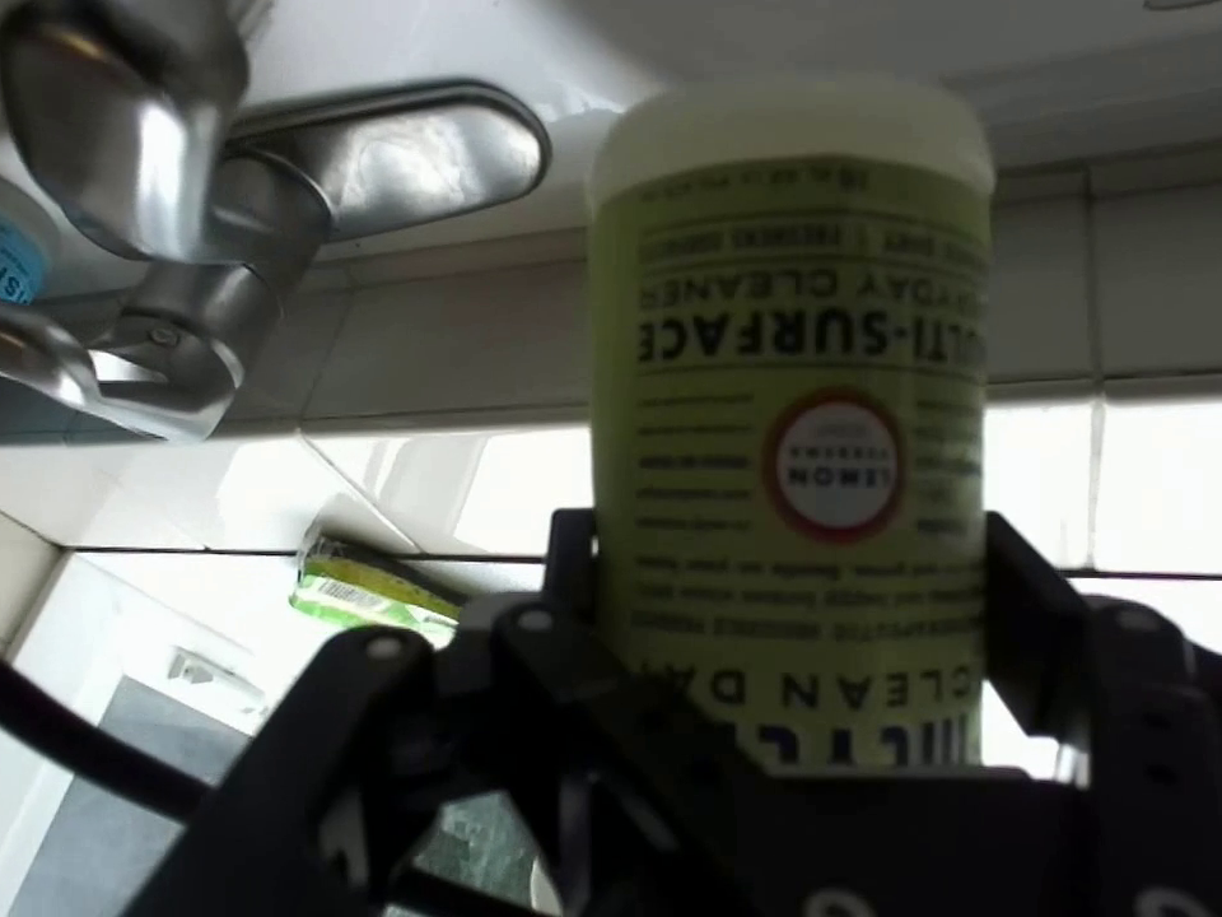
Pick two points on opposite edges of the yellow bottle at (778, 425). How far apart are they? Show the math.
Real span ≈ 5.9 cm
Opposite edges: (591, 425), (982, 425)
Span in the image = 982 - 591 = 391 px
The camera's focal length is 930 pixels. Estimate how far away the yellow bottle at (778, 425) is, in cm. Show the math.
Distance from the camera = focal length * real span / span in the image = 930 * 5.9 / 391 = 14.0 cm
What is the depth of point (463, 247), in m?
0.407
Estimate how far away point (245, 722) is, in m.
0.754
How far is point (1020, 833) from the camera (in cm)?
8.8
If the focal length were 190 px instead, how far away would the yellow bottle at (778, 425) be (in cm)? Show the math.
Distance from the camera = focal length * real span / span in the image = 190 * 5.9 / 391 = 2.9 cm
